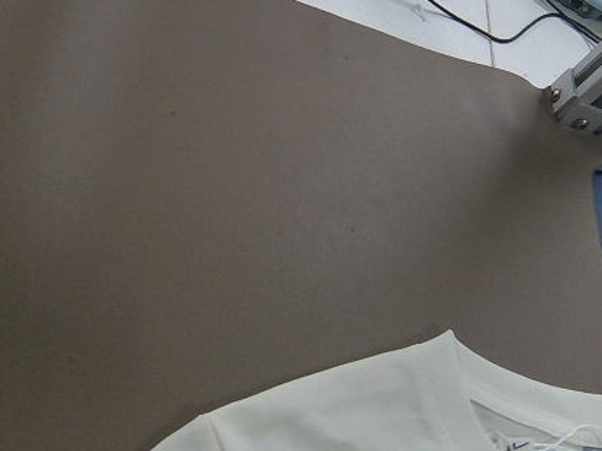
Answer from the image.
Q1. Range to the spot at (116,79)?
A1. About 34.2 centimeters.

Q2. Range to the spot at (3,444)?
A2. About 24.6 centimeters.

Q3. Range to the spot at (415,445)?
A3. About 30.5 centimeters.

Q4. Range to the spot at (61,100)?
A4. About 32.4 centimeters.

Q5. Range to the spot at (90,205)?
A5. About 30.4 centimeters.

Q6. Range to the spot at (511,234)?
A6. About 39.1 centimeters.

